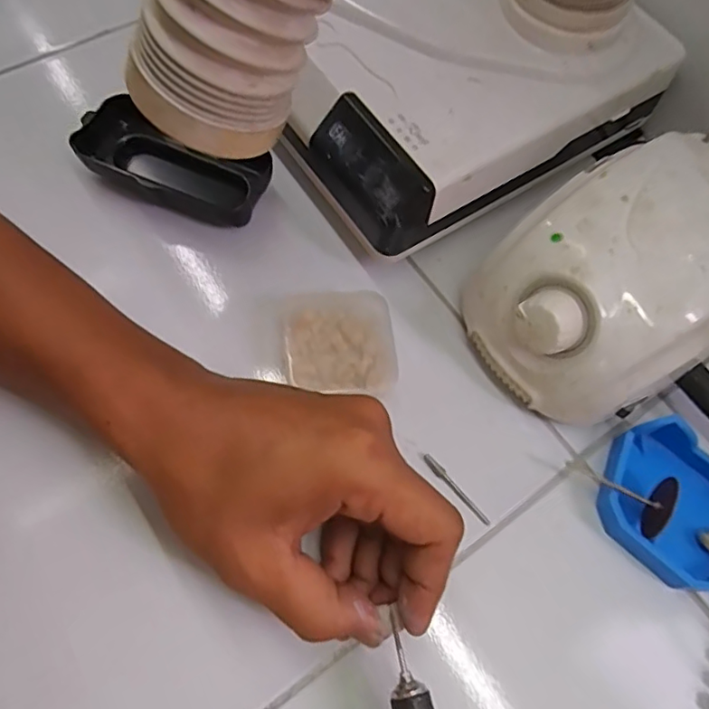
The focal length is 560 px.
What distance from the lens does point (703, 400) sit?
10.84 inches

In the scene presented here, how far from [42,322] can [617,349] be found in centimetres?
24.3

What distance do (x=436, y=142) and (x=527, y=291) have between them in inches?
3.39

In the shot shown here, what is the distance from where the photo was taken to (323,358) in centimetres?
29.3

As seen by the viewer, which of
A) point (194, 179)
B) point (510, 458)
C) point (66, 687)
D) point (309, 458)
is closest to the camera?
point (309, 458)

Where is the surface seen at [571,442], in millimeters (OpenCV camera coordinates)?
(112, 46, 290)

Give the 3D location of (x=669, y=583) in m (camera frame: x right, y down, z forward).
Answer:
(0.149, 0.109, 0.266)

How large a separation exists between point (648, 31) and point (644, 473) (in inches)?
9.47

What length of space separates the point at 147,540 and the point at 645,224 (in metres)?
0.265

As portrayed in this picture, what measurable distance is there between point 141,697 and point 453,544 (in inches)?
5.80

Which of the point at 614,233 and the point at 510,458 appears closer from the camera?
the point at 614,233

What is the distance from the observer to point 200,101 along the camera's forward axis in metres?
0.200

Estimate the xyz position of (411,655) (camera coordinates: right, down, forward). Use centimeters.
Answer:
(2.5, 13.2, 24.7)

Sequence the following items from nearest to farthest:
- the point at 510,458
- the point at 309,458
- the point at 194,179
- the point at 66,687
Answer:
the point at 309,458
the point at 66,687
the point at 510,458
the point at 194,179

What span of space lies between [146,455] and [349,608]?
9.8 centimetres

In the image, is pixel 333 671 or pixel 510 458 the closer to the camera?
pixel 333 671

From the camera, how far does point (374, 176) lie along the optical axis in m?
0.278

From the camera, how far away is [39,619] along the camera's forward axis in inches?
9.66

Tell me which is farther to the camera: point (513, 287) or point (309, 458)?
point (513, 287)

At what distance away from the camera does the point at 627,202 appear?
25.5 centimetres

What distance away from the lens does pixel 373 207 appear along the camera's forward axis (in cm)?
28.1

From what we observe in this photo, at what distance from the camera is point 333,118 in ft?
0.956

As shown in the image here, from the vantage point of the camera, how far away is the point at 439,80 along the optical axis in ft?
0.960
